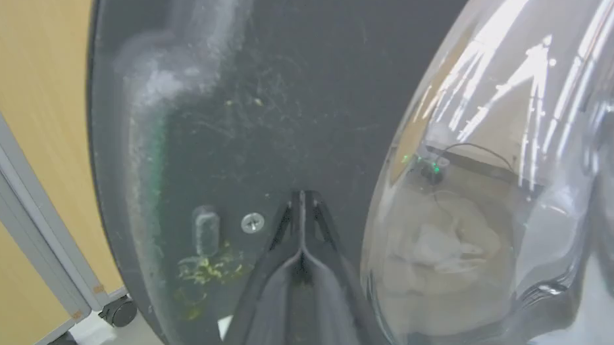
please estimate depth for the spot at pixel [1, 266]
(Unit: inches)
21.7 in
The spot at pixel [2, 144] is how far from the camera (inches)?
20.3 in
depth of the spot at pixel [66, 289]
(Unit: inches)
25.4 in
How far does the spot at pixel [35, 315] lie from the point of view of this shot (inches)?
24.1 in
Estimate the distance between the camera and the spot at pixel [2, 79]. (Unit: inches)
19.0 in
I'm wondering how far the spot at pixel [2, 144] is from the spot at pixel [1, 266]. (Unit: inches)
8.7 in
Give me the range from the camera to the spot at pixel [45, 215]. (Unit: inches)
23.2 in
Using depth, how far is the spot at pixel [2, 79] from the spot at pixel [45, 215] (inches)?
9.9 in
